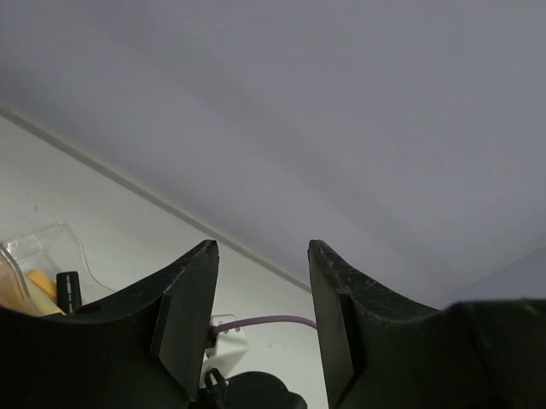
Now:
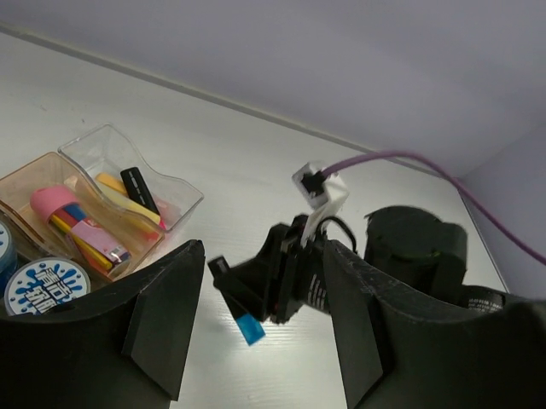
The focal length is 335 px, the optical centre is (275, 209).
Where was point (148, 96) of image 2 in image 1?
[111, 197]
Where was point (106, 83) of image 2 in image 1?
[73, 176]
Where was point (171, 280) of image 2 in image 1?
on the gripper
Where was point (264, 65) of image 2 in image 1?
[229, 194]
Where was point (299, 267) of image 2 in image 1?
out of view
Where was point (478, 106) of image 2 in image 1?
[403, 270]
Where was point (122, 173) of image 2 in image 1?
[59, 275]
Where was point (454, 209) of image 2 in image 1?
hidden
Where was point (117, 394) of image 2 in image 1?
on the gripper
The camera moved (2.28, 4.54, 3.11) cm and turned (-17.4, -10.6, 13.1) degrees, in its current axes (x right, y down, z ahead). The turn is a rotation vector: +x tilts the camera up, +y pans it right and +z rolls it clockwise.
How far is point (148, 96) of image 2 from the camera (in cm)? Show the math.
In image 1: (111, 197)
Lens distortion: small
With the camera's turn undone = (111, 197) rotated by (17.4, 10.6, -13.1) degrees = (167, 127)
Shift in y = 127 − 96 = 31 px
Pixels from centre = 127 − 209 = -82 px
Depth = (focal length × move down − pixels from centre × move ahead) ÷ shift = (335 × 4.54 − (-82) × 3.11) ÷ 31 = (1520.9 − (-255.02)) ÷ 31 = 1775.92 ÷ 31 = 57.3 cm
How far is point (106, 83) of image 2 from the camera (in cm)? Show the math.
In image 1: (73, 176)
Lens distortion: small
With the camera's turn undone = (73, 176) rotated by (17.4, 10.6, -13.1) degrees = (128, 116)
Shift in y = 116 − 83 = 33 px
Pixels from centre = 116 − 209 = -93 px
Depth = (focal length × move down − pixels from centre × move ahead) ÷ shift = (335 × 4.54 − (-93) × 3.11) ÷ 33 = (1520.9 − (-289.23)) ÷ 33 = 1810.13 ÷ 33 = 54.9 cm
